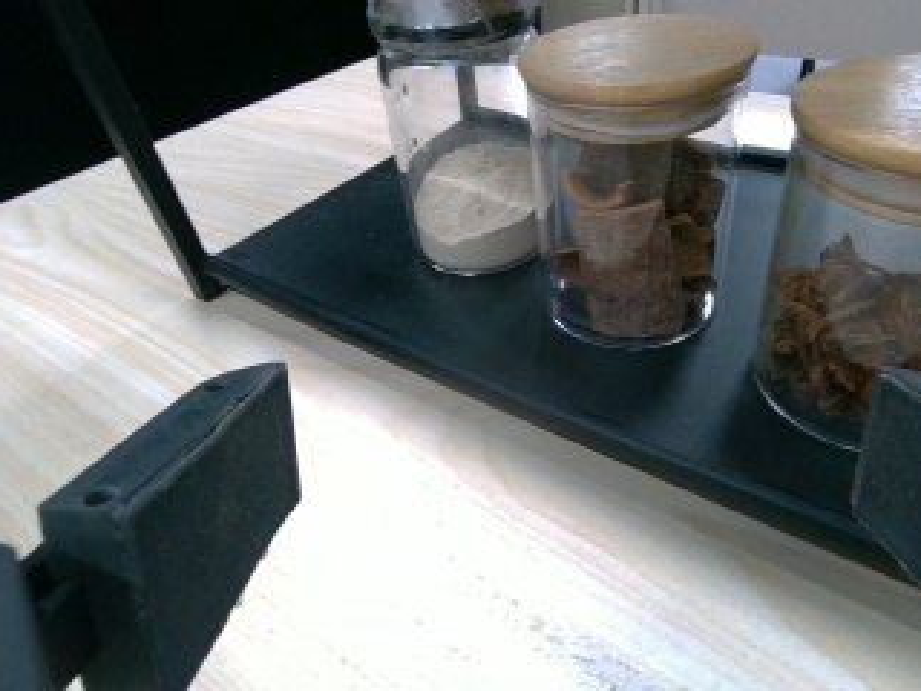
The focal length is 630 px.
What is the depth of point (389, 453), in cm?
19.7
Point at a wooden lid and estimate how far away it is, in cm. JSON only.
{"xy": [643, 59], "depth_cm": 16.8}
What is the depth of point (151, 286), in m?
0.289
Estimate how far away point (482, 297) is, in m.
0.241
